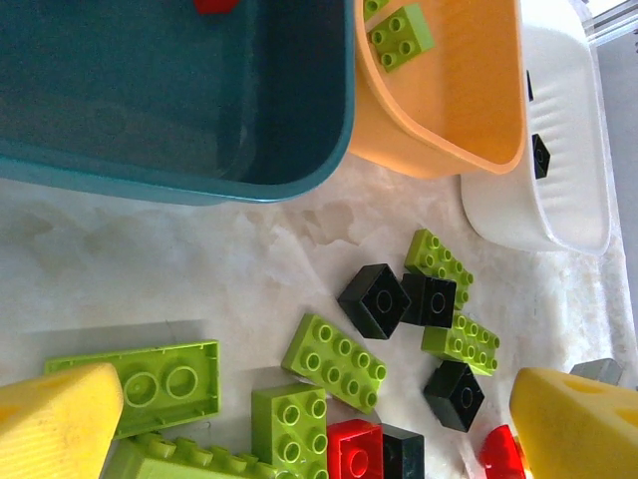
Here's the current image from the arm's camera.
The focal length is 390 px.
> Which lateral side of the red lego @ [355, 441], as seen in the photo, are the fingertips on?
Left
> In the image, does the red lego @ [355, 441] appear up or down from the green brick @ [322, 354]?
Down
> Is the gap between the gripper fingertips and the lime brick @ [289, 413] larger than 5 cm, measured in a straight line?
Yes
